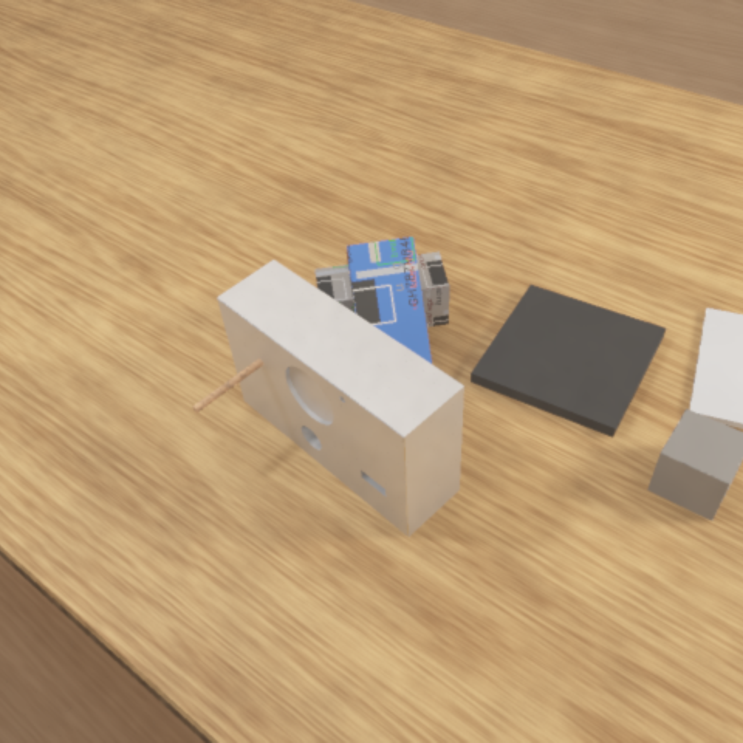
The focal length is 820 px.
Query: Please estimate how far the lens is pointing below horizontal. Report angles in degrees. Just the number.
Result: 48
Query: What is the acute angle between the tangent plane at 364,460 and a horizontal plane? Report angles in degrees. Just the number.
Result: 90
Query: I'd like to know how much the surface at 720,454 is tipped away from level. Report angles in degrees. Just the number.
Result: 0
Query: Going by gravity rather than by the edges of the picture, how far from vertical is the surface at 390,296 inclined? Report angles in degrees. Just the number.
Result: 50
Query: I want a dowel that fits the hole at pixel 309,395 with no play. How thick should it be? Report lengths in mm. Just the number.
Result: 42
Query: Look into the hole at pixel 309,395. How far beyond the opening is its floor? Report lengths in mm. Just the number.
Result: 3
